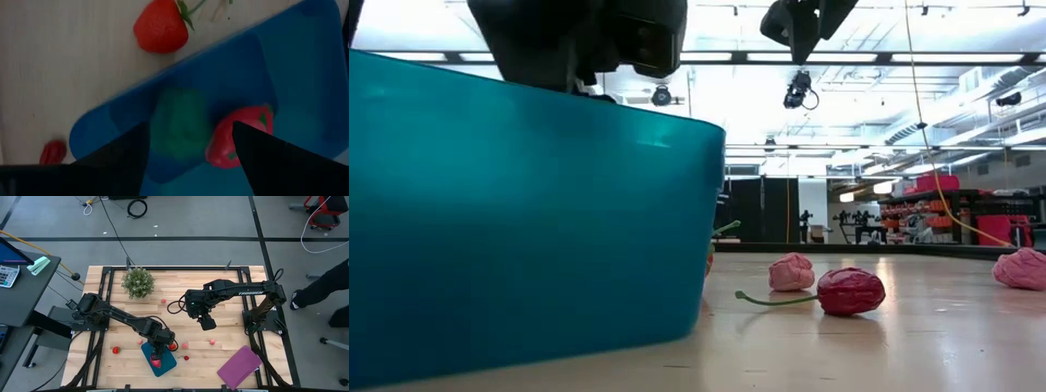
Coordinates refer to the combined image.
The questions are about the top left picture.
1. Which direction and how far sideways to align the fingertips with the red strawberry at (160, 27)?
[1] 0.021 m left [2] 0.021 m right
1
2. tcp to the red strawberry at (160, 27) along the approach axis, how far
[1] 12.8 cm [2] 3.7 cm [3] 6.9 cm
2
